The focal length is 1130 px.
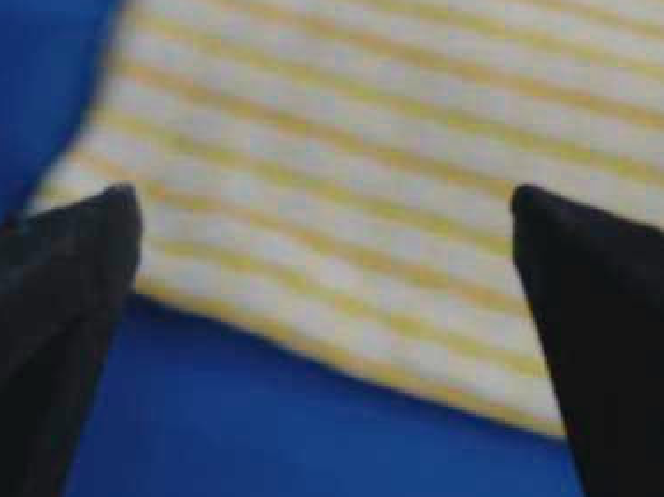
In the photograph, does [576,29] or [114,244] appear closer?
[114,244]

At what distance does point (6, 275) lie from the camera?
0.390 ft

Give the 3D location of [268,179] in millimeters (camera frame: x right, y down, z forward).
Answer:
(-16, -17, 277)

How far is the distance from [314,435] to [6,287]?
14.8 cm

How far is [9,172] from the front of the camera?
0.281 m

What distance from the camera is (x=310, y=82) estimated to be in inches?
11.19

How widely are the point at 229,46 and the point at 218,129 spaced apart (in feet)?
0.078

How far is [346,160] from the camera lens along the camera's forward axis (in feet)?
0.909

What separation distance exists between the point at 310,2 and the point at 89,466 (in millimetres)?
128

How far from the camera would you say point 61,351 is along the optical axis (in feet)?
0.465

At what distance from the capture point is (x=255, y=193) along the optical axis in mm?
275

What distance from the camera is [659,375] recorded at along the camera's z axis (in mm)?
110

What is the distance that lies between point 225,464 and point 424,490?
4.4cm

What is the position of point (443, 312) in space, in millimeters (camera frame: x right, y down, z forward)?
(26, 15, 262)

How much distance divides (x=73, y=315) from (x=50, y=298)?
0.011 metres

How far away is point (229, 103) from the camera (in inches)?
11.19

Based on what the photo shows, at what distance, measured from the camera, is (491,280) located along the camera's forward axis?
10.40 inches

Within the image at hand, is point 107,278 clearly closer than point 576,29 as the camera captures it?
Yes

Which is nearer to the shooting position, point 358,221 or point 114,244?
point 114,244

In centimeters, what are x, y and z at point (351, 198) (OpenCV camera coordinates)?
(0.5, -1.2, 27.3)

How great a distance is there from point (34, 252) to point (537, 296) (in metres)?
0.067
